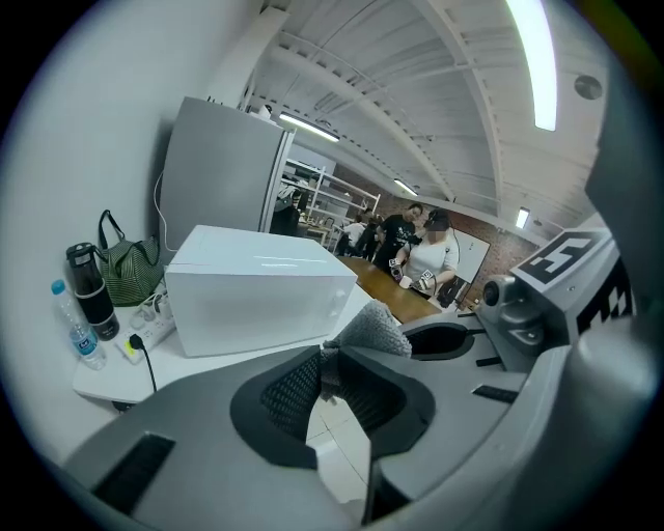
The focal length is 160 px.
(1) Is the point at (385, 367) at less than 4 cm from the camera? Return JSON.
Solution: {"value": false}
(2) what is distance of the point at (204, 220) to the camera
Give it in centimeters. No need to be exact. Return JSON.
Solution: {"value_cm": 58}
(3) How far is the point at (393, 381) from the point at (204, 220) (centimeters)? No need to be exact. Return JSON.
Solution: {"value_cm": 83}
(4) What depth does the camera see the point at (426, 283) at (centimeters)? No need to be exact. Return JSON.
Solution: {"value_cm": 108}
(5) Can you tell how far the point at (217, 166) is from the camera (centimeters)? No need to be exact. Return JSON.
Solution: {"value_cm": 53}
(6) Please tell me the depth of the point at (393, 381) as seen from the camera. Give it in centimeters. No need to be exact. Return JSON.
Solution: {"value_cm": 6}
